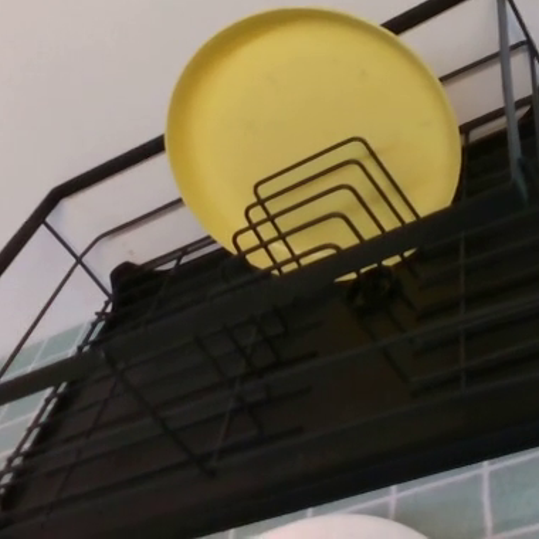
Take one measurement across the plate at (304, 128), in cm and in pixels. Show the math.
Real span ~ 18.1 cm
Edge pixels: (175, 182), (434, 76)
Apparent span = sqrt((434 - 175)**2 + (182 - 76)**2) = 280 px
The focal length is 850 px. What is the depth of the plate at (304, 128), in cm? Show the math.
Distance from the camera = focal length * real span / apparent span = 850 * 18.1 / 280 = 54.9 cm
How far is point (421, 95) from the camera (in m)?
0.50
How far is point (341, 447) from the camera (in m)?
0.38
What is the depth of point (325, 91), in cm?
52.6
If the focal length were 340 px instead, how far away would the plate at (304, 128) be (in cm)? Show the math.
Distance from the camera = focal length * real span / apparent span = 340 * 18.1 / 280 = 22.0 cm
